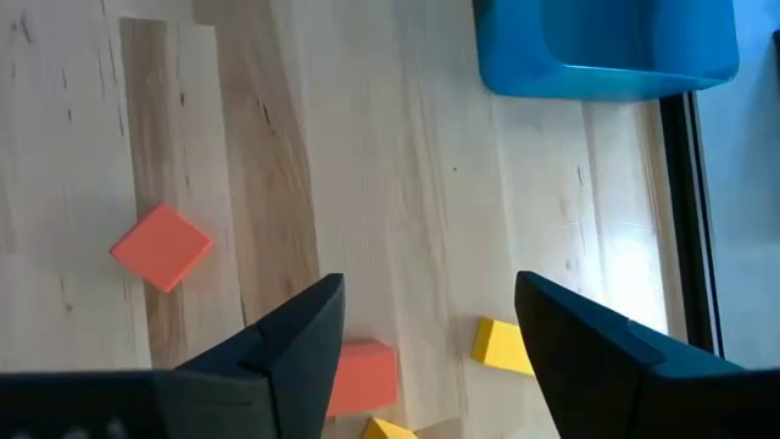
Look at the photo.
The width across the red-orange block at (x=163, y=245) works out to 2.9 centimetres.
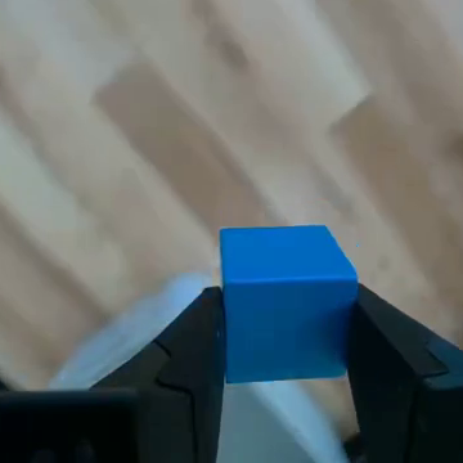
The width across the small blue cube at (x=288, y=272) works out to 2.9 centimetres.
